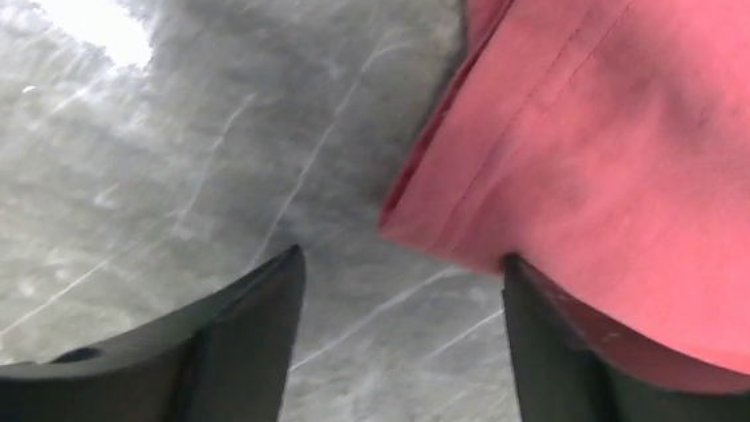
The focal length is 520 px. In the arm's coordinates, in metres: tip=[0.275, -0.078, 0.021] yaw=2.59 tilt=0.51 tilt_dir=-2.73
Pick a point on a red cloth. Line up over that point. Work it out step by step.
Red cloth: at (639, 132)
Spot straight below the gripper: (393, 245)
Offset right in the picture ≈ 0.067 m
Offset up in the picture ≈ 0.036 m
Picture right, in the arm's axes = (cos(yaw), sin(yaw)) = (cos(2.59), sin(2.59)) = (-0.852, 0.524)
Picture up, in the arm's axes = (-sin(yaw), cos(yaw)) = (-0.524, -0.852)
Move = offset right × picture right + offset up × picture up = 0.067 × (-0.852, 0.524) + 0.036 × (-0.524, -0.852) = (-0.076, 0.004) m
Goal = tip + move = (0.275, -0.078) + (-0.076, 0.004) = (0.199, -0.074) m
Length of the move = √((-0.076)² + 0.004²) = 0.076 m
Lined up already (within 0.02 m)? 0.076 ≥ 0.02, so no
